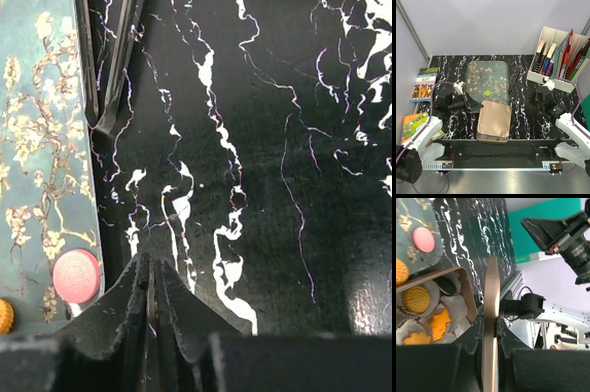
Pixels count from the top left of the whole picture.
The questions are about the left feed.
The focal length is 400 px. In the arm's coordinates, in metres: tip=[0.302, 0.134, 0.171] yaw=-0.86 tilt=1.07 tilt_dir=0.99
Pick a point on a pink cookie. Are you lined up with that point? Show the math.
Pink cookie: at (76, 276)
Going straight down, the gripper lands at: (250, 267)
Error right in the image ≈ -0.142 m
Error up in the image ≈ -0.007 m
Image right, in the arm's axes = (cos(yaw), sin(yaw)) = (cos(-0.86), sin(-0.86)) = (0.652, -0.758)
Image up, in the arm's axes = (-sin(yaw), cos(yaw)) = (0.758, 0.652)
Move = error right × image right + error up × image up = -0.142 × (0.652, -0.758) + (-0.007) × (0.758, 0.652) = (-0.098, 0.103) m
Goal = tip + move = (0.302, 0.134) + (-0.098, 0.103) = (0.204, 0.237) m
Distance to move = √((-0.098)² + 0.103²) = 0.142 m
Lined up (within 0.02 m)? 0.142 ≥ 0.02, so no
